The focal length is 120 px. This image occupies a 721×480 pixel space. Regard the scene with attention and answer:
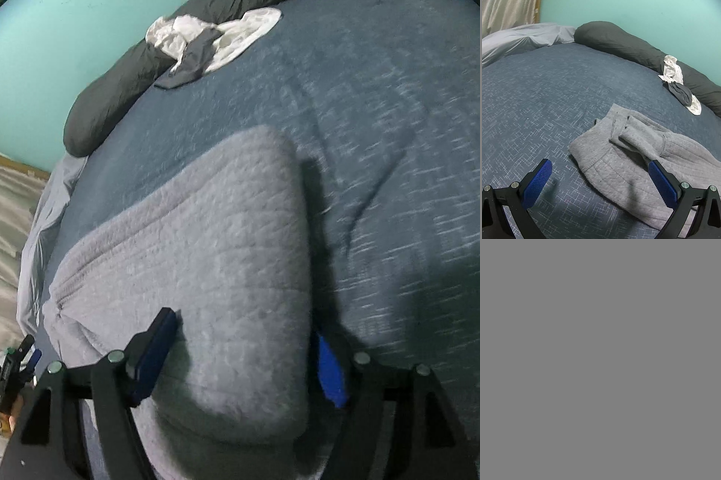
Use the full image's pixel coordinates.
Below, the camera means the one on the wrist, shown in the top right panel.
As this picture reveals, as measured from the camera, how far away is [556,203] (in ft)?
0.40

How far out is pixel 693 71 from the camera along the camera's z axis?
730 mm

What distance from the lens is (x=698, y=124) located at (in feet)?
1.42

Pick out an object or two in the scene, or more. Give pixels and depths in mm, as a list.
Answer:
- bed (527, 94): 256 mm

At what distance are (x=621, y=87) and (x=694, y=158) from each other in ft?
1.10

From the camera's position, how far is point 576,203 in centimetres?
13.3

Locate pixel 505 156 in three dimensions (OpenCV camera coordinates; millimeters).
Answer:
(-160, 58, 138)

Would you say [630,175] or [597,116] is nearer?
[630,175]

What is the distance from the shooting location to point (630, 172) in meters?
0.15

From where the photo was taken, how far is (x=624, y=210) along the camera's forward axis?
14.1 cm

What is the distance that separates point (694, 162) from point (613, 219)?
194 millimetres

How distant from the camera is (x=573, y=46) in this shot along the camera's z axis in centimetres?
73.6

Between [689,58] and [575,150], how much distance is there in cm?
124.9

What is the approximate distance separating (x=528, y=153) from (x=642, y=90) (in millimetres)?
449

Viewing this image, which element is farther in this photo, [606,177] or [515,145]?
[515,145]

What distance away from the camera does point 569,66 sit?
0.44 meters

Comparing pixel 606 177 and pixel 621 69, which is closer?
pixel 606 177

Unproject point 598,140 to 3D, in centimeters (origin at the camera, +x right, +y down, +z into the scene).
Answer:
(-0.4, 3.0, 16.4)
